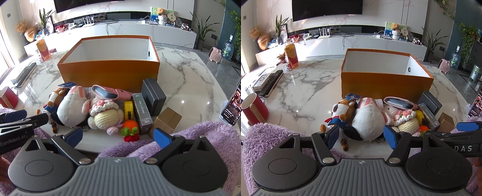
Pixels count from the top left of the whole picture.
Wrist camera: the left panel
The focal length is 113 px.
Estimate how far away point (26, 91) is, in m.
0.411
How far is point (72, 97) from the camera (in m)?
0.262
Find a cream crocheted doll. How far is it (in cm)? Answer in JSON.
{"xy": [105, 116], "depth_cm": 22.5}
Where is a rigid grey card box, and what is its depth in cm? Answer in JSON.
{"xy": [142, 113], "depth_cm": 24.0}
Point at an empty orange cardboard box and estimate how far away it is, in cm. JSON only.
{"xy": [108, 70], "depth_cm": 29.6}
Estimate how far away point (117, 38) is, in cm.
41.3
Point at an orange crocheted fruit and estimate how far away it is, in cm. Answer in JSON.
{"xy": [130, 125], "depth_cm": 23.9}
